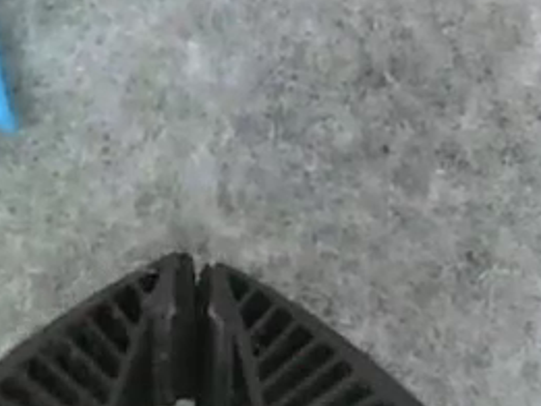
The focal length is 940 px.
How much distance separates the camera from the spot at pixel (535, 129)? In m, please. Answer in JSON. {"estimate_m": 0.175}
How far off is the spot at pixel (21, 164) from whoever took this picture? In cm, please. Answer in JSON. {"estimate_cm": 14.0}
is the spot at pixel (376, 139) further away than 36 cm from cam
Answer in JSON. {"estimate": false}
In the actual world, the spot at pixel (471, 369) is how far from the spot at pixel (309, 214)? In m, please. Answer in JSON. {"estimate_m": 0.041}
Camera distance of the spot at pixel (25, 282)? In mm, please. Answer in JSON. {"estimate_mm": 139}
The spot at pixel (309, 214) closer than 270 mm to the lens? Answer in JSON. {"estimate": true}
